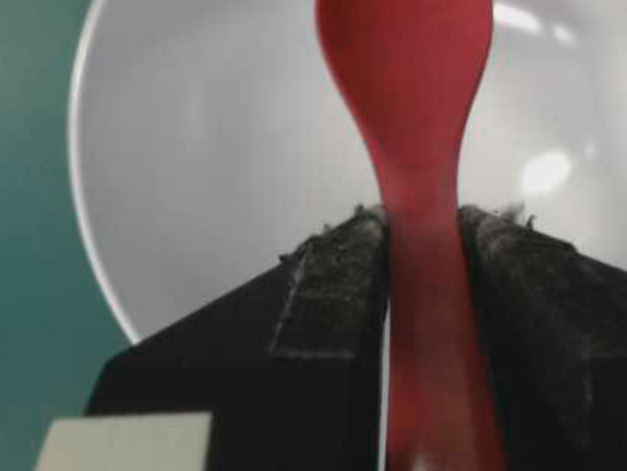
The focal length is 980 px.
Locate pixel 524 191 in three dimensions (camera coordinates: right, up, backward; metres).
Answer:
(0.058, 0.012, -0.265)

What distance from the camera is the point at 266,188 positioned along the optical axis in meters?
0.27

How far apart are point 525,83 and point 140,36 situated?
0.10 metres

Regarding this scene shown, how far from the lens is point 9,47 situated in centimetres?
30.0

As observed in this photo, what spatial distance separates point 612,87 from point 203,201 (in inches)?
4.33

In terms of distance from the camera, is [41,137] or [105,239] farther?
[41,137]

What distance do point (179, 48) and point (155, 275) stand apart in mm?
58

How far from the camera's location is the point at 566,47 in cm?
25.5

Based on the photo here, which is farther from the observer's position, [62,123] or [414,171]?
[62,123]

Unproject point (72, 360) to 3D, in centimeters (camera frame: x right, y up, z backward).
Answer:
(-7.4, -3.8, -30.4)

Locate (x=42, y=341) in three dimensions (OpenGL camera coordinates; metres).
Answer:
(-0.083, -0.032, -0.305)

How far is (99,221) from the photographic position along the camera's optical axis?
0.23 meters

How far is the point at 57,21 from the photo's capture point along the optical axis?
297 mm

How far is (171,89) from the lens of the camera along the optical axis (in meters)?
0.24

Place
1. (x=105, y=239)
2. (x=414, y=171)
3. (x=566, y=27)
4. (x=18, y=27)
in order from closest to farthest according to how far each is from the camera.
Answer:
(x=414, y=171), (x=105, y=239), (x=566, y=27), (x=18, y=27)

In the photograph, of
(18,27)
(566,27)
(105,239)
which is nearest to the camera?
(105,239)

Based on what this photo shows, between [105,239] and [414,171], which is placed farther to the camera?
[105,239]

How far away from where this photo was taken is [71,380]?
1.001 ft

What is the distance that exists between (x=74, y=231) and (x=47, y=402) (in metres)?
0.05

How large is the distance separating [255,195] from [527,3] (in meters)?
0.09

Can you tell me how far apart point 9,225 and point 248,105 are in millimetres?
92

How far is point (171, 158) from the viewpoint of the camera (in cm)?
24.6

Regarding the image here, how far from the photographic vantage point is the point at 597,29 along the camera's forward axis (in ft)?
0.81
